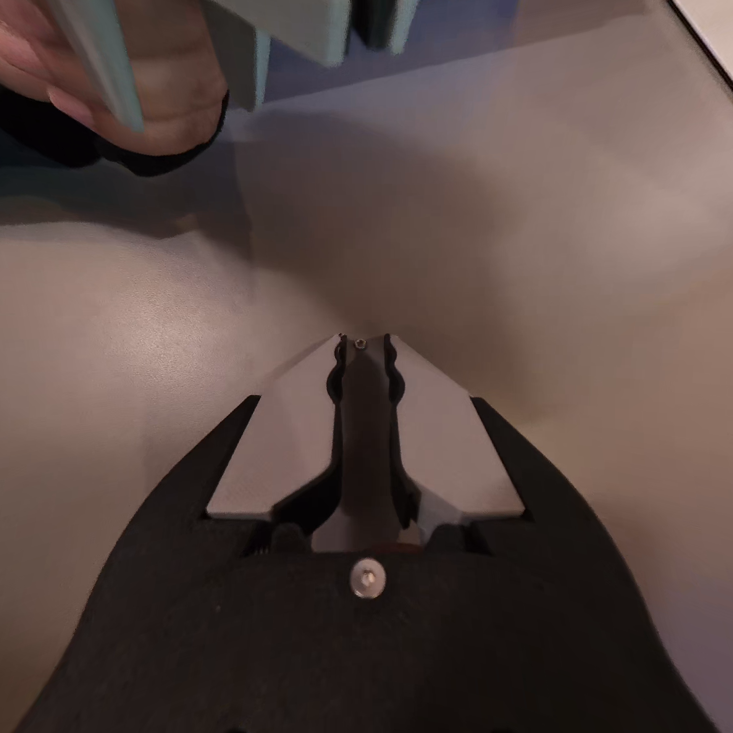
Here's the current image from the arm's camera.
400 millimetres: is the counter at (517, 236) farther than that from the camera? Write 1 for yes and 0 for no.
0
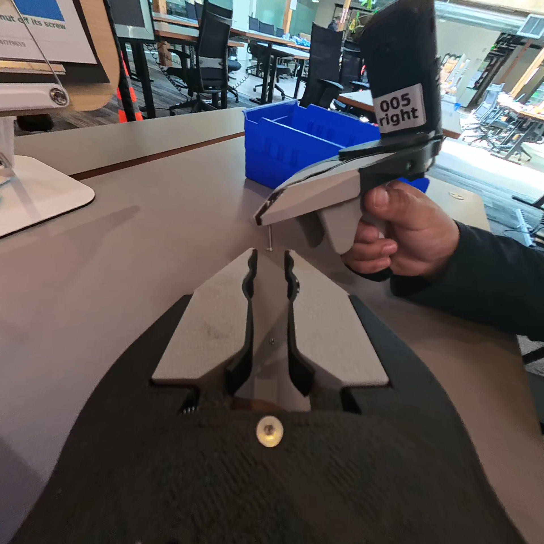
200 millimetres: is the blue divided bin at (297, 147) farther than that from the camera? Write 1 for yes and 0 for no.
1
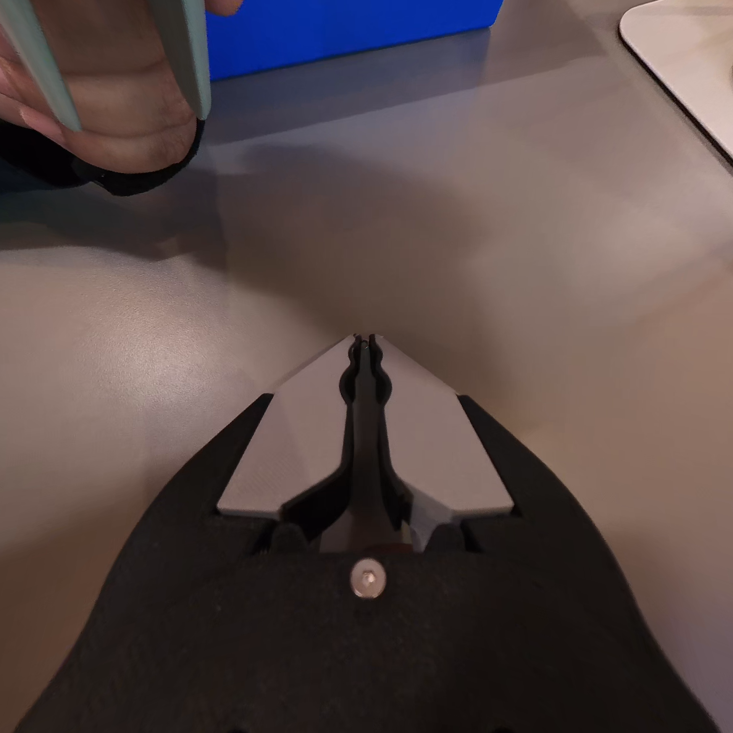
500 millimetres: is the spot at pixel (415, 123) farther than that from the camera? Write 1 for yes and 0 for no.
0
